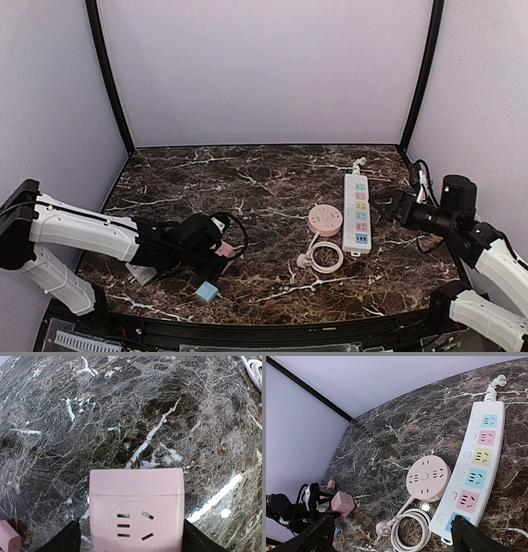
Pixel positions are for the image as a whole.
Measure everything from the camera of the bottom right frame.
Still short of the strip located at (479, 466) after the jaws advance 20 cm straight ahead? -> no
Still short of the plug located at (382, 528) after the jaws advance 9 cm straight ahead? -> yes
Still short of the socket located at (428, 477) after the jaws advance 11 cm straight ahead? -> yes
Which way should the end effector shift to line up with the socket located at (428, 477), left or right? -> Confirmed: right.
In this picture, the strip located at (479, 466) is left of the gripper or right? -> Looks like right.
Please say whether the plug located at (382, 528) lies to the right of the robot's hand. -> no
